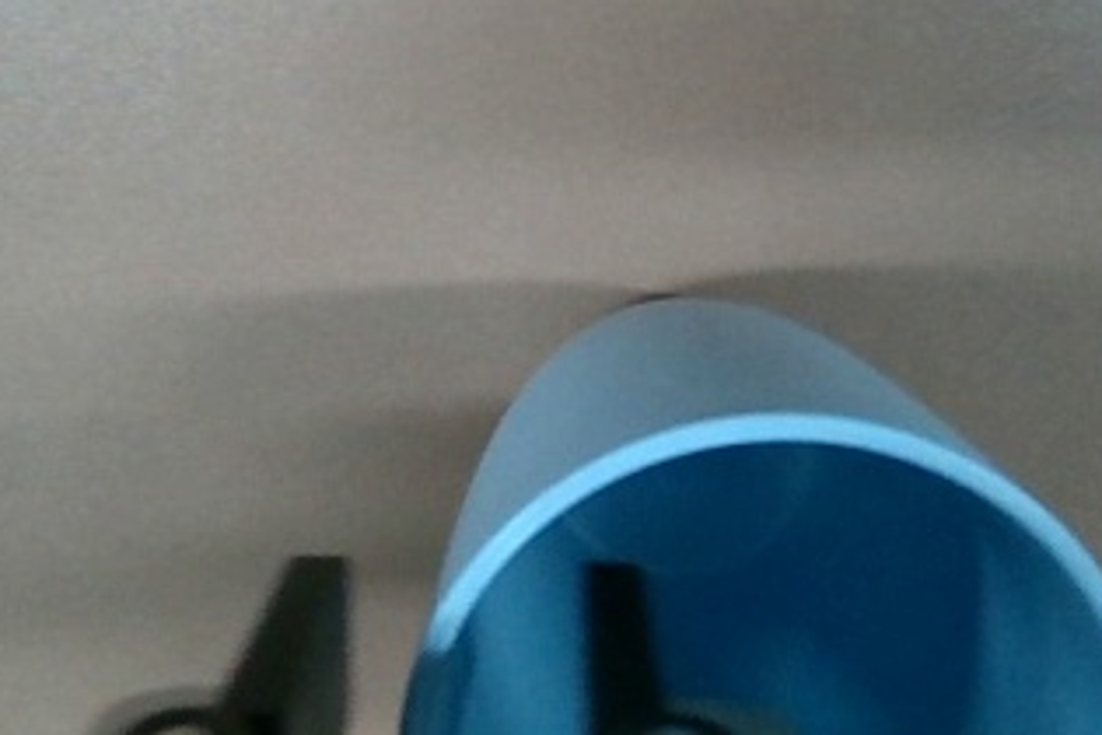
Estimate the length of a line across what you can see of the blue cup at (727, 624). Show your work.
Actual size ≈ 7.0 cm
Edges: (411, 692), (1081, 548)
Apparent size = sqrt((1081 - 411)^2 + (692 - 548)^2) = 685 px
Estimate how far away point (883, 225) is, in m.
0.236
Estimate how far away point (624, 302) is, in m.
0.238
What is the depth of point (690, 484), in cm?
24.2
